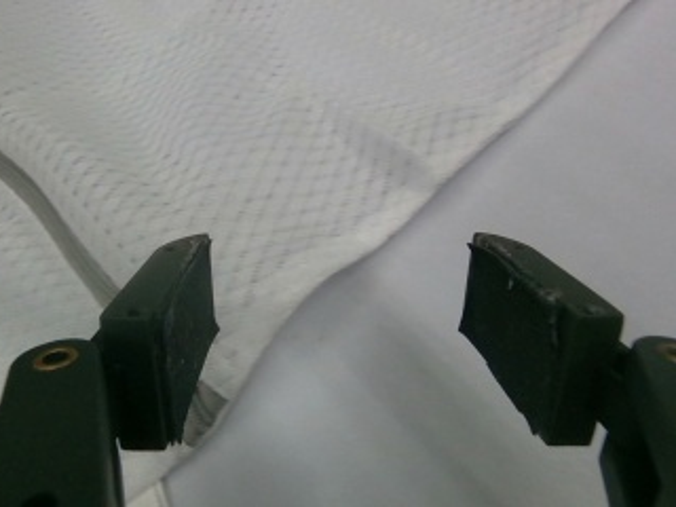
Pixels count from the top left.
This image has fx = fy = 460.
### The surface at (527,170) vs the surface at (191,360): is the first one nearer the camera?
No.

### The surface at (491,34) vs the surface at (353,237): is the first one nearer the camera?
No.

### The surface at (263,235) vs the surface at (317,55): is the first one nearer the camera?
Yes.

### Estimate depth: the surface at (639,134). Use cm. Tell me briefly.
The surface at (639,134) has a depth from the camera of 16.9 centimetres.

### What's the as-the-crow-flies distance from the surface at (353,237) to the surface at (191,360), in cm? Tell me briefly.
The straight-line distance between the surface at (353,237) and the surface at (191,360) is 8.3 centimetres.

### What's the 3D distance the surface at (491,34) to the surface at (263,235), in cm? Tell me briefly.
Measured in 3D, the distance from the surface at (491,34) to the surface at (263,235) is 13.0 centimetres.

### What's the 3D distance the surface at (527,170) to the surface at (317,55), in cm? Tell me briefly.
Taking depth into account, the surface at (527,170) and the surface at (317,55) are 9.9 centimetres apart.

